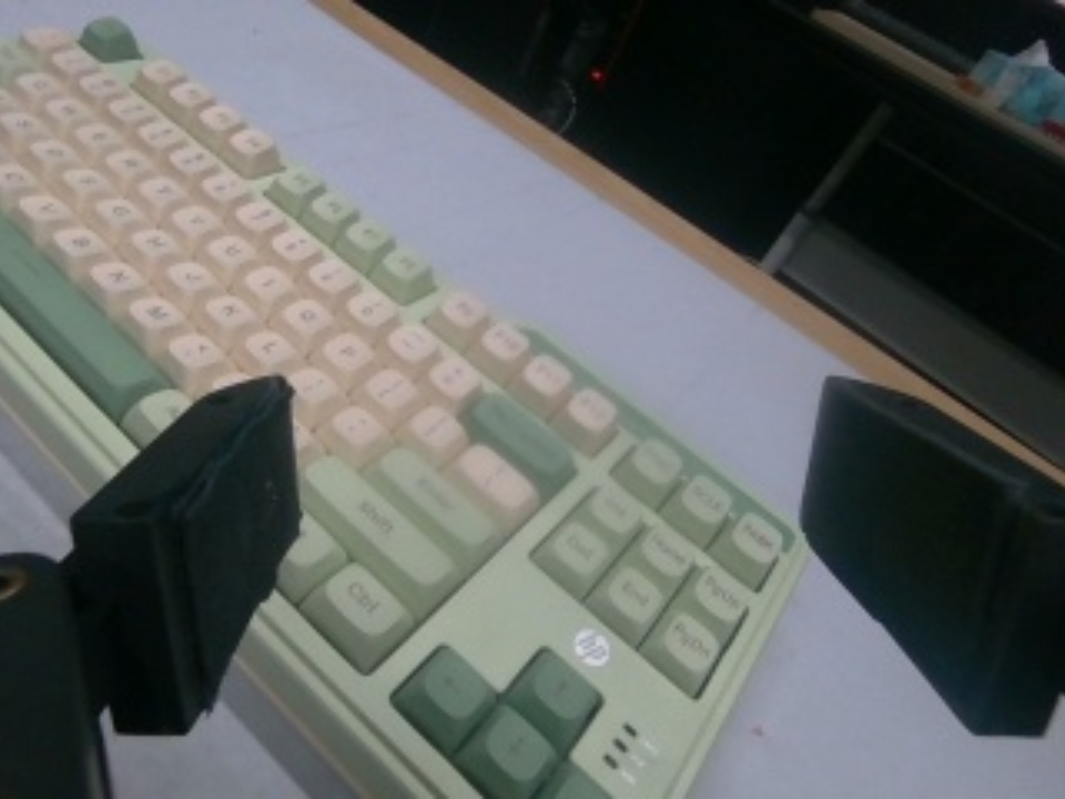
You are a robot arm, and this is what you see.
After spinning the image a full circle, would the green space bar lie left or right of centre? left
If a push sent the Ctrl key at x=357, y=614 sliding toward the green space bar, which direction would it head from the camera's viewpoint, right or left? left
